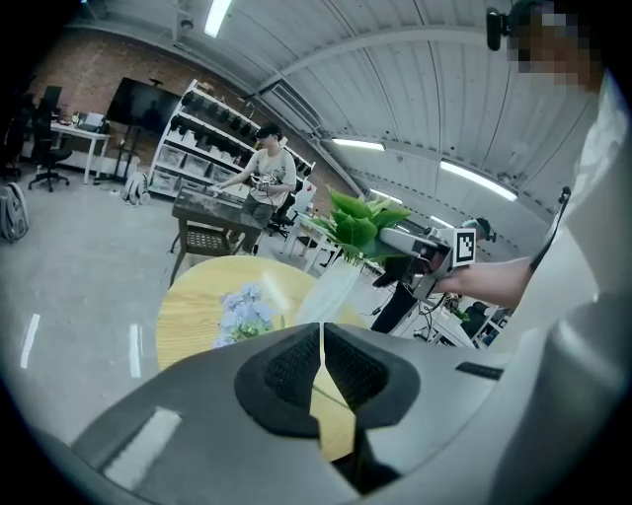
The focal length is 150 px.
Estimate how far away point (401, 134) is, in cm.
202.5
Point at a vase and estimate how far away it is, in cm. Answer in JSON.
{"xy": [323, 302], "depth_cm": 26.6}
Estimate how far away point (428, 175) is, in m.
2.65
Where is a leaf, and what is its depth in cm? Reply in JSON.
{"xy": [350, 205], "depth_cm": 22.3}
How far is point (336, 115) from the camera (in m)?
2.44
